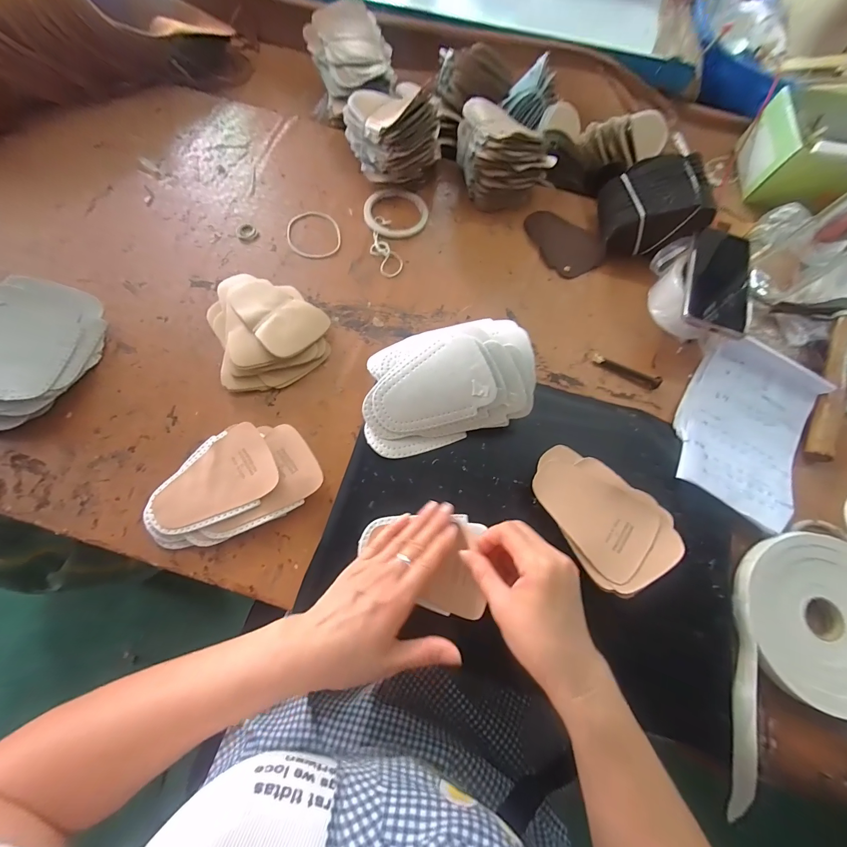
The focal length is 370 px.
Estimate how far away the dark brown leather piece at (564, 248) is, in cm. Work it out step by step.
Edge pixels: (523, 222), (603, 261)
Physical size ≈ 13.3 cm
Size in pixels = √((603 − 523)² + (261 − 222)²) = 89 px
Depth = focal length × physical size ÷ size in pixels = 370 × 13.3 ÷ 89 = 55.3 cm
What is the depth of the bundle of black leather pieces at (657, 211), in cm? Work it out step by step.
Edge pixels: (598, 228), (711, 187)
Physical size ≈ 17.1 cm
Size in pixels = √((711 − 598)² + (228 − 187)²) = 120 px
Depth = focal length × physical size ÷ size in pixels = 370 × 17.1 ÷ 120 = 52.7 cm
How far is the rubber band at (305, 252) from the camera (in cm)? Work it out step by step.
Edge pixels: (285, 236), (342, 236)
Physical size ≈ 8.1 cm
Size in pixels = 342 − 285 = 57 px
Depth = focal length × physical size ÷ size in pixels = 370 × 8.1 ÷ 57 = 52.6 cm
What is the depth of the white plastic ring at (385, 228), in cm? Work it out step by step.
Edge pixels: (363, 214), (428, 214)
Physical size ≈ 9.8 cm
Size in pixels = 428 − 363 = 65 px
Depth = focal length × physical size ÷ size in pixels = 370 × 9.8 ÷ 65 = 55.8 cm
